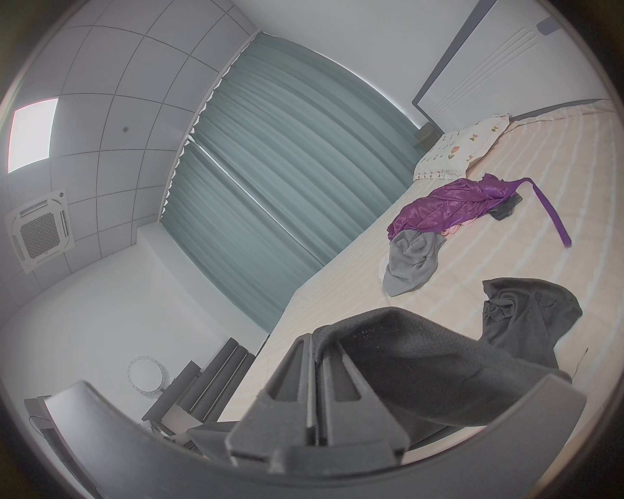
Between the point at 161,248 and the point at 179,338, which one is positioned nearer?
the point at 179,338

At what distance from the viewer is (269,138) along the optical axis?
1556 mm

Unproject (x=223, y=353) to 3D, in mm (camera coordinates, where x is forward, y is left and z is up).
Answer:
(1944, 1217, -1433)

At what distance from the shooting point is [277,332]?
3.606ft

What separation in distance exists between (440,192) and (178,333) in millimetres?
3095

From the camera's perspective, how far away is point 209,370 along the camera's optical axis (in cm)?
164.3

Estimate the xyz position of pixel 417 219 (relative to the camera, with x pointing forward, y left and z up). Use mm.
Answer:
(471, -332, 96)

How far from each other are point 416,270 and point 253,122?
80.67 inches

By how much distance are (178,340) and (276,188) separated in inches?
97.40

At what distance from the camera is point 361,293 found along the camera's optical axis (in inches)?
25.06

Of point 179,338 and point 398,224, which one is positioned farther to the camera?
point 179,338

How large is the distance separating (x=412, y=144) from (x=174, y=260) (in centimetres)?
351.1

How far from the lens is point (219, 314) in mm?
2288

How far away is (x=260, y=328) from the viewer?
8.587 ft

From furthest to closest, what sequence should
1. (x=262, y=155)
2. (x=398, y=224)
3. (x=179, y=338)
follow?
(x=179, y=338) → (x=262, y=155) → (x=398, y=224)

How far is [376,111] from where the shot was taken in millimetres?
1249

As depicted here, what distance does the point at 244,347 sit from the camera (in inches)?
87.19

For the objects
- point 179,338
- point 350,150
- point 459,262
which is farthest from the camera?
point 179,338

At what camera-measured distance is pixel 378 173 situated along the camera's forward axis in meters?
1.461

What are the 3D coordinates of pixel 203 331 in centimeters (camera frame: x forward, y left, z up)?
(217.0, 166.7, -125.7)

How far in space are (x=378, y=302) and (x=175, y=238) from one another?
10.635ft

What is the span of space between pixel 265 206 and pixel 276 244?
47.0 cm

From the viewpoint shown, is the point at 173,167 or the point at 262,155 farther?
the point at 173,167
